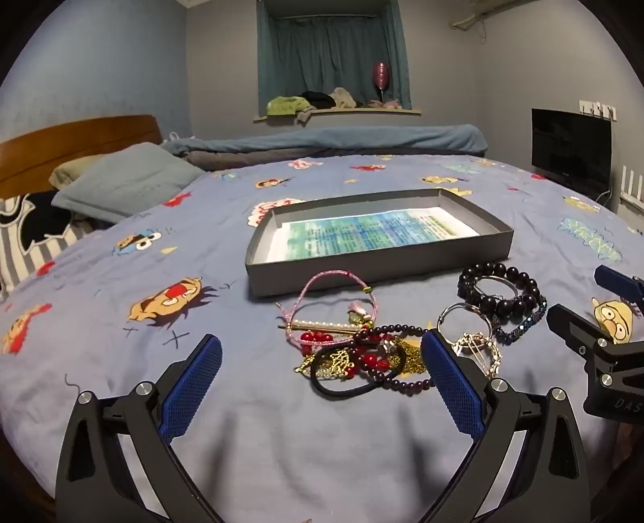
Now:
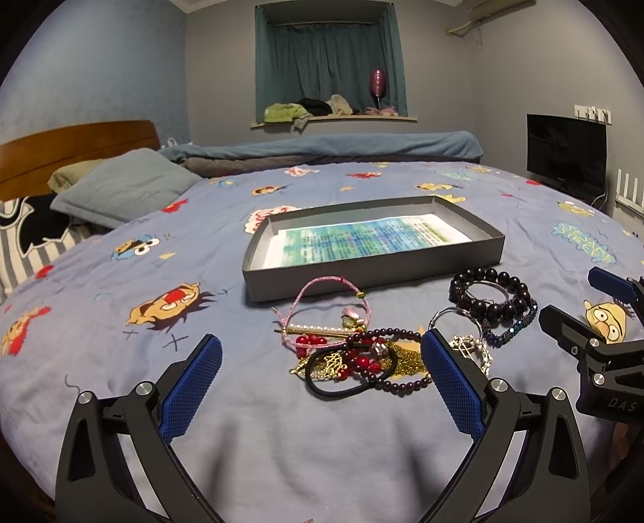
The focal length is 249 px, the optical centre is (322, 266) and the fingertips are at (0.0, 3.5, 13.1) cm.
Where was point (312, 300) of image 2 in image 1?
[317, 295]
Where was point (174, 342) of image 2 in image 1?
[175, 339]
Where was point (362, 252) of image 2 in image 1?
[367, 246]
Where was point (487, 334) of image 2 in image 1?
[497, 331]
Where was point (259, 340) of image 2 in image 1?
[261, 336]
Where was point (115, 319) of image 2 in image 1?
[115, 316]
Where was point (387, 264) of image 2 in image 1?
[394, 258]
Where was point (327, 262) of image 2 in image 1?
[333, 256]
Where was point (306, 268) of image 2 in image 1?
[311, 261]
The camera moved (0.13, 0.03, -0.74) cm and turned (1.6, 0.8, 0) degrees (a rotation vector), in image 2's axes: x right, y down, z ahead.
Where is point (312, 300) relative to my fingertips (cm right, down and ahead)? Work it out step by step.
Same point in image 1: (317, 295)
Lens distortion: small
Without the rotation = (317, 295) rotated by (-1.6, -0.8, 0) degrees = (313, 302)
Parallax in y = 302 − 300 = 2 px, too small to triangulate
Depth ≈ 23.2 cm
Right of the camera = (x − centre x) × depth ÷ focal length = (312 − 322) × 23.2 ÷ 249 = -0.9 cm
Down from the camera = (y − centre y) × depth ÷ focal length = (300 − 266) × 23.2 ÷ 249 = 3.2 cm
From the fingertips = (right, down, depth) − fingertips = (-0.9, 3.2, 23.2) − (0.0, 3.5, 13.1) = (-0.9, -0.3, 10.1) cm
Is that point where the fingertips would close? no
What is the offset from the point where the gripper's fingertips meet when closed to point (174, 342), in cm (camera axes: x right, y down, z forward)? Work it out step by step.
Same point in image 1: (175, 339)
Lens distortion: too large to triangulate
Depth ≈ 17.5 cm
Right of the camera ≈ -12.4 cm
Down from the camera ≈ 6.4 cm
From the fingertips = (right, down, depth) − fingertips = (-12.4, 6.4, 17.5) − (0.0, 3.5, 13.1) = (-12.4, 2.9, 4.4) cm
Is that point where the fingertips would close? no
